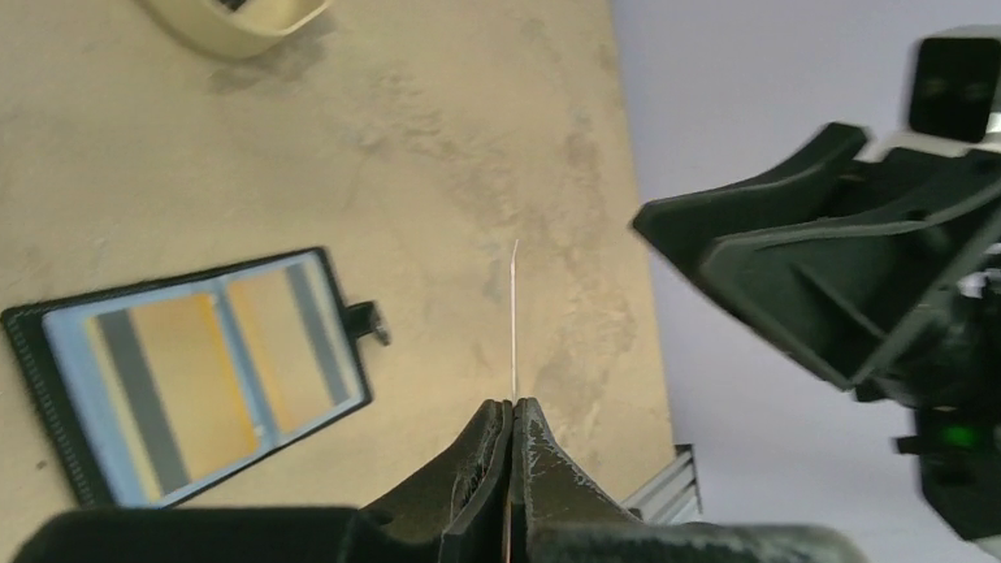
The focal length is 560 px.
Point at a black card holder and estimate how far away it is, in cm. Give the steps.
Location: (190, 371)
Endpoints: (182, 276), (223, 480)
Span in the image = sqrt((223 - 182)**2 + (480 - 276)**2) = 208 px
Actual span ~ 10.1 cm
Distance = focal length * actual span / span in the image = 560 * 10.1 / 208 = 27.2 cm
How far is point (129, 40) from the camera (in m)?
0.269
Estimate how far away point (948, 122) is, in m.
0.238
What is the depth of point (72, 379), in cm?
22.7
